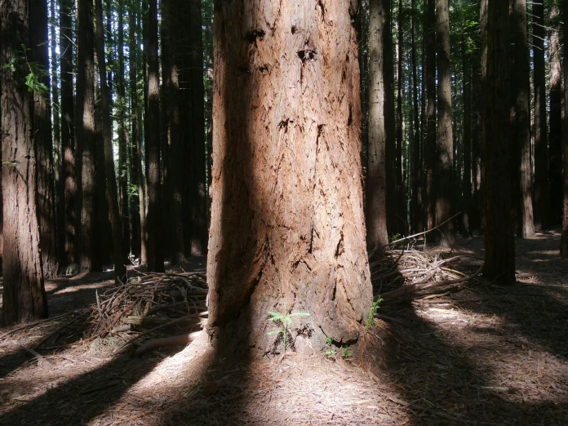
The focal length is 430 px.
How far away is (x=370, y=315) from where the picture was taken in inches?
141

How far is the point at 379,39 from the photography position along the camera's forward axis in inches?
360

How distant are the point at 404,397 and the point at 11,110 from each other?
21.1 ft

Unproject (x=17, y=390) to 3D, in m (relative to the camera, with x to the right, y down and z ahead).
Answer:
(-2.34, 1.56, 3.72)

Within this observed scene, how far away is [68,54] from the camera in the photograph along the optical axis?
18.4 m

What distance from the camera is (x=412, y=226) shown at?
84.1 ft

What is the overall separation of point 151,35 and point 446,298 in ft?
30.0

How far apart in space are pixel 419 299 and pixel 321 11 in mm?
3882

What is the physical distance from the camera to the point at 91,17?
1077 centimetres

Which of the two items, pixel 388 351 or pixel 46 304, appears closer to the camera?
pixel 388 351

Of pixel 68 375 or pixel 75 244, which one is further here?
pixel 75 244

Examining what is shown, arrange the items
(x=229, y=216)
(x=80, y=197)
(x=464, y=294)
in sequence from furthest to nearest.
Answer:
(x=80, y=197)
(x=464, y=294)
(x=229, y=216)

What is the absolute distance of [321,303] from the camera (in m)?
3.30

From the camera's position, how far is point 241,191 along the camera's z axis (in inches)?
133

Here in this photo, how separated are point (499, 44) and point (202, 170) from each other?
1265 cm

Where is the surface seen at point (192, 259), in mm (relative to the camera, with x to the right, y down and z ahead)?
(-3275, 1643, 15259)

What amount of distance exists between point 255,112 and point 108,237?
18.4 metres

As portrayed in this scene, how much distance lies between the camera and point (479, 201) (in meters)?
23.4

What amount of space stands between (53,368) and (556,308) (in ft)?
18.6

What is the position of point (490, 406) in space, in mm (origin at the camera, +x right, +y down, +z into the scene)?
(1343, 1260, 2831)

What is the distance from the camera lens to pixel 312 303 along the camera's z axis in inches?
130

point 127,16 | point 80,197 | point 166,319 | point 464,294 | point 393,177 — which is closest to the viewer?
point 166,319

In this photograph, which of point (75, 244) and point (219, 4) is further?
point (75, 244)
